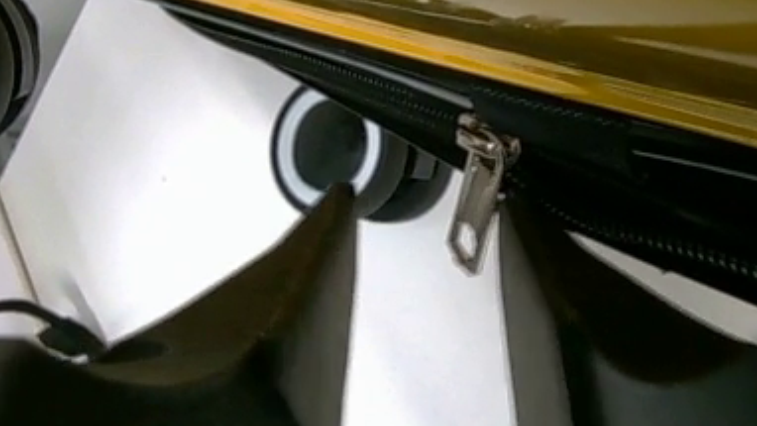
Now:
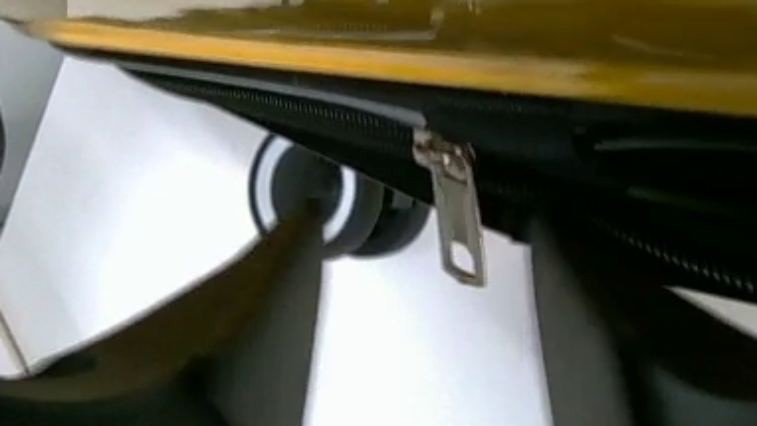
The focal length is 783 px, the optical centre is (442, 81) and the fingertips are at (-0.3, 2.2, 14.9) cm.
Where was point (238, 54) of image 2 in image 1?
[289, 17]
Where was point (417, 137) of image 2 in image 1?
[462, 121]
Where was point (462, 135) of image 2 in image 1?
[509, 128]
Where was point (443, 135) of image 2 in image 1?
[490, 124]
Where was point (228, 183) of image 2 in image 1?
[250, 125]
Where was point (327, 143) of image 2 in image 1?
[371, 110]
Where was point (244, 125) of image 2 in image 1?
[283, 78]
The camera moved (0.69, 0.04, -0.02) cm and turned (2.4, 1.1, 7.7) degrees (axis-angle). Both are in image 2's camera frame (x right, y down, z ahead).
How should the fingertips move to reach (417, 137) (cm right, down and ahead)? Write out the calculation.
Match in image 1: (462, 121)
Lens distortion: small
With the camera's turn undone = (462, 121) rotated by (-2.4, -1.1, -7.7) degrees = (454, 152)
Shift in x = 454 - 417 = 37 px
Pixels from centre = 454 - 442 = 12 px
Depth = (focal length × move right - pixels from centre × move ahead) / shift = (783 × 0.69 - 12 × (-0.02)) / 37 = (540.27 - (-0.24)) / 37 = 540.51 / 37 = 14.6 cm
Right of the camera = (x - centre x) × depth / focal length = (417 - 442) × 14.6 / 783 = -0.5 cm
Down from the camera = (y - centre y) × depth / focal length = (137 - 81) × 14.6 / 783 = 1.0 cm
Offset = (right, down, depth) - fingertips = (-0.5, 1.0, 14.6) - (-0.3, 2.2, 14.9) = (-0.2, -1.2, -0.3) cm
Between the fingers? maybe
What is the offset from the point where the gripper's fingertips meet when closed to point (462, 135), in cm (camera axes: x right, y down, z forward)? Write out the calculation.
Match in image 1: (509, 128)
Lens distortion: small
With the camera's turn undone = (509, 128) rotated by (-2.4, -1.1, -7.7) degrees = (502, 152)
Shift in x = 502 - 462 = 40 px
Pixels from centre = 502 - 442 = 60 px
Depth = (focal length × move right - pixels from centre × move ahead) / shift = (783 × 0.69 - 60 × (-0.02)) / 40 = (540.27 - (-1.2)) / 40 = 541.47 / 40 = 13.5 cm
Right of the camera = (x - centre x) × depth / focal length = (462 - 442) × 13.5 / 783 = 0.3 cm
Down from the camera = (y - centre y) × depth / focal length = (135 - 81) × 13.5 / 783 = 0.9 cm
Offset = (right, down, depth) - fingertips = (0.3, 0.9, 13.5) - (-0.3, 2.2, 14.9) = (0.6, -1.3, -1.4) cm
Between the fingers? no
